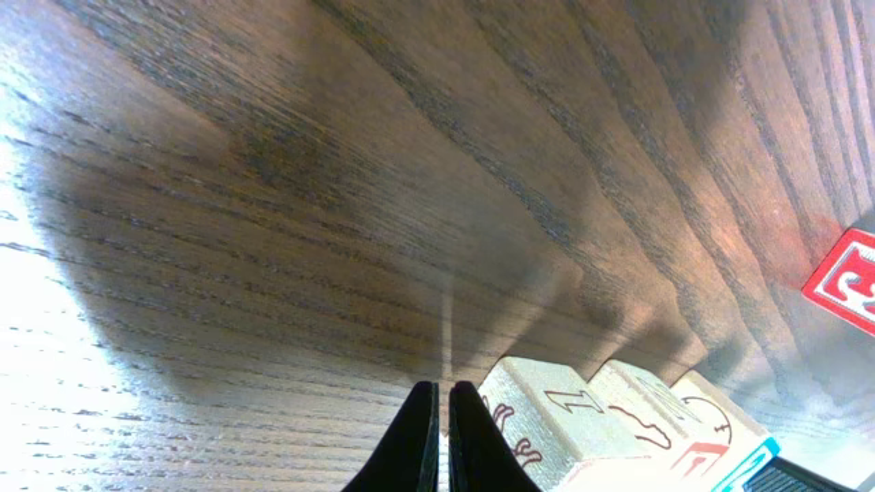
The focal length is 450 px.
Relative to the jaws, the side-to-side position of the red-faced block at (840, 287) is 14.6 centimeters right.
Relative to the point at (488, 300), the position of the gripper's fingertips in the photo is lower.
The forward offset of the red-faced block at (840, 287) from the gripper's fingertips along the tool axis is 6.7 centimeters.
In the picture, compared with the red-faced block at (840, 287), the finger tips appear lower.
